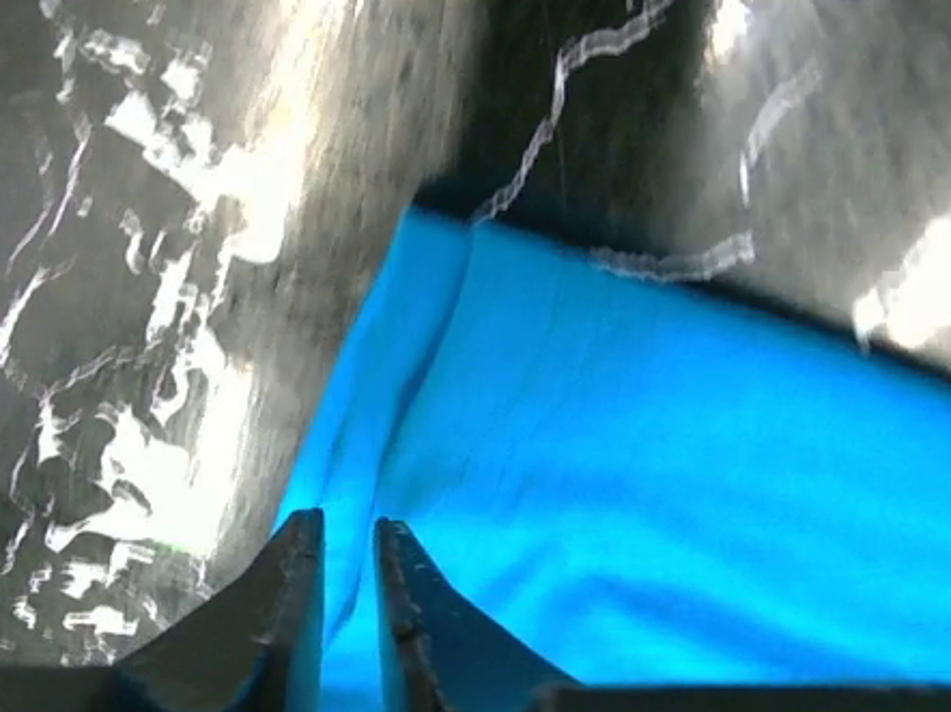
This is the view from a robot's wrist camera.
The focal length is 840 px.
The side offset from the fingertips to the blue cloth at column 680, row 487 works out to 55 mm to the right.
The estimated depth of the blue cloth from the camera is 138 mm.
